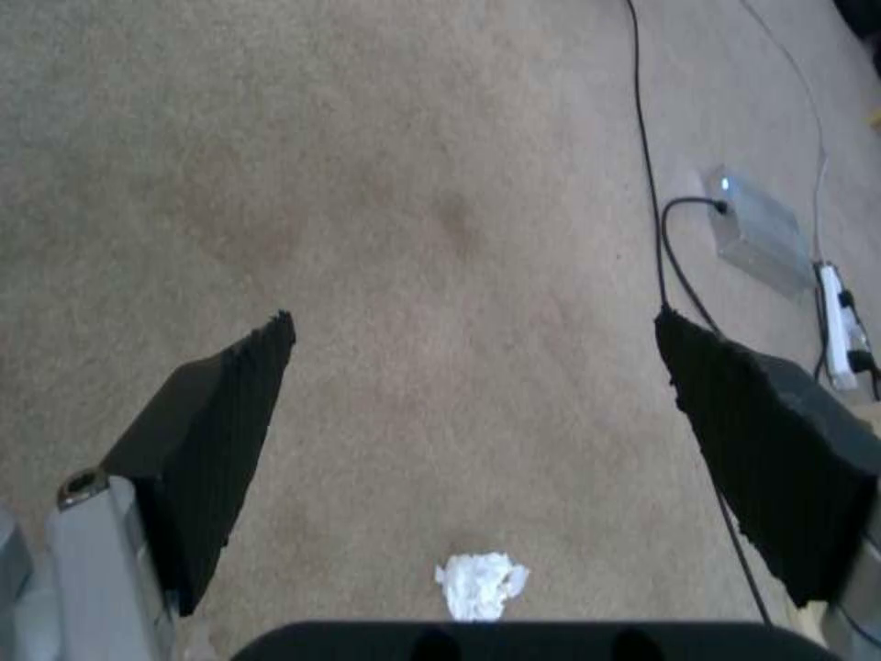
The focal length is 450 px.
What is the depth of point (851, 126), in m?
1.595
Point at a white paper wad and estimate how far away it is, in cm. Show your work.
Position in the image: (482, 585)
Opposite edges: (440, 586), (524, 586)
Apparent span = 524 - 440 = 84 px
Physical span ≈ 7.2 cm
Depth = focal length · physical span / apparent span = 450 · 7.2 / 84 = 38.6 cm
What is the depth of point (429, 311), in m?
0.466
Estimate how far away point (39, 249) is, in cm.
31.9
